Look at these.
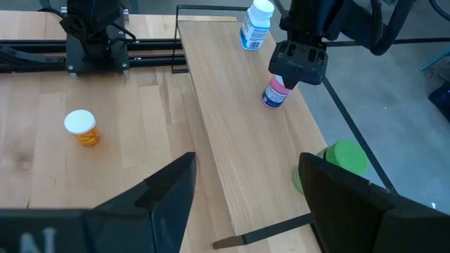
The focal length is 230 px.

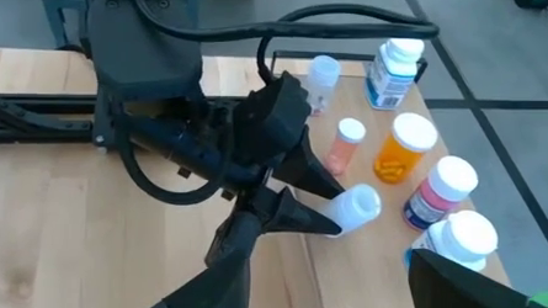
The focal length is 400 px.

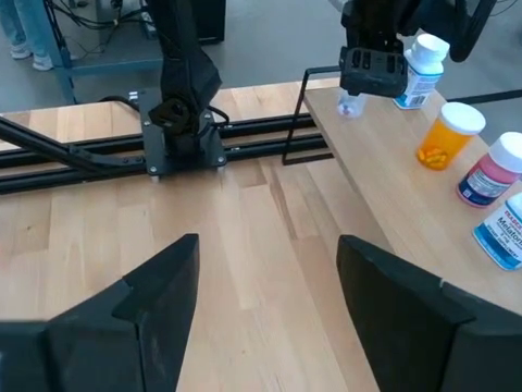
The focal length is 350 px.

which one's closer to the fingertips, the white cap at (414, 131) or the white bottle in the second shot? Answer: white cap
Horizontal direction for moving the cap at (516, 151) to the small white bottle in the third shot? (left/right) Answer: left
